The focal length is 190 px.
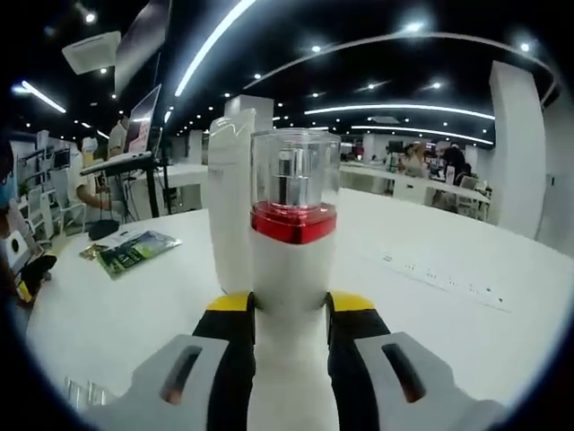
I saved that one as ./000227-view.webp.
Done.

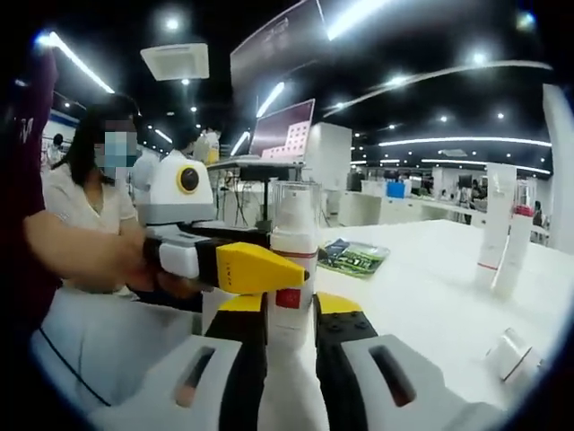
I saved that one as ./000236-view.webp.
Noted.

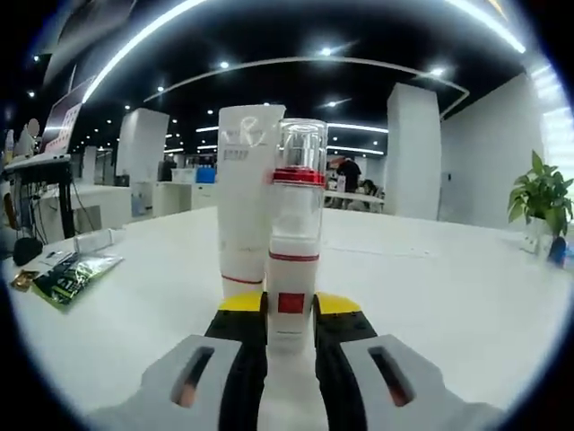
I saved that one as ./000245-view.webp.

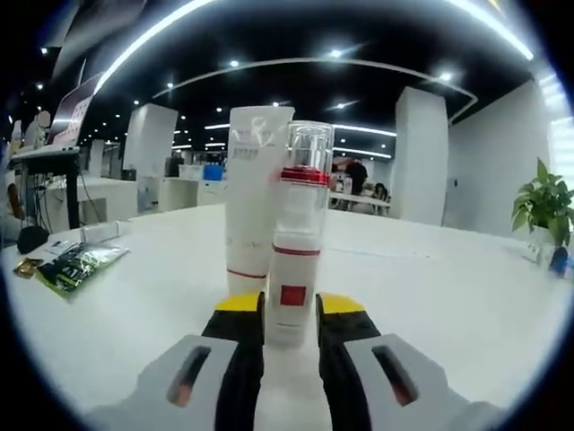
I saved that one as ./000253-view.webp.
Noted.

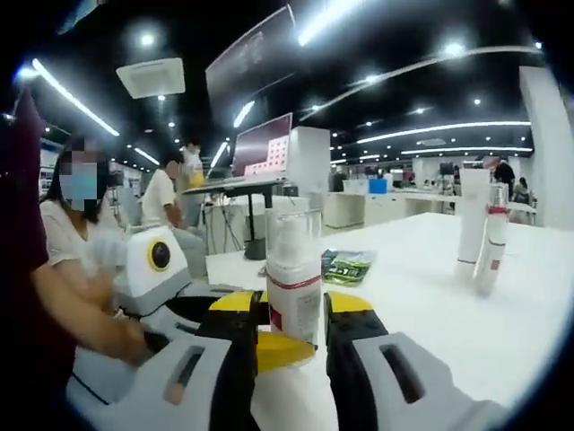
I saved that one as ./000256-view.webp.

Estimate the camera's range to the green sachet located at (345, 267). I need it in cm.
34
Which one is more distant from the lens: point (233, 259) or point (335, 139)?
point (335, 139)
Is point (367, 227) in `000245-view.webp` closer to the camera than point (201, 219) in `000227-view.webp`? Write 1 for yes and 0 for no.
0
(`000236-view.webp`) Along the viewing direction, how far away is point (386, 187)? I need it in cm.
277
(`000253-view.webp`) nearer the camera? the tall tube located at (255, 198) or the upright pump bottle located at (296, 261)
upright pump bottle
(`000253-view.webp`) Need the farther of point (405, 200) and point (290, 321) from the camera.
point (405, 200)
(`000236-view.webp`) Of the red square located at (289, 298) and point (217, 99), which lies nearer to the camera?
red square located at (289, 298)
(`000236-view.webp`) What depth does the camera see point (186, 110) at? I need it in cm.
367
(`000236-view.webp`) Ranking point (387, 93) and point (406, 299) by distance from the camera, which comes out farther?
point (387, 93)
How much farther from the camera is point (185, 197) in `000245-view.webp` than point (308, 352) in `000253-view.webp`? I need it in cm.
275
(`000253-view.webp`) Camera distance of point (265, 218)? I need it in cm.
15
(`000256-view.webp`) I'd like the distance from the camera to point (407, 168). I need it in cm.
439
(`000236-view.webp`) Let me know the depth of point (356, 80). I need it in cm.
258
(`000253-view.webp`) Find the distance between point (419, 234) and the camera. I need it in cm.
56
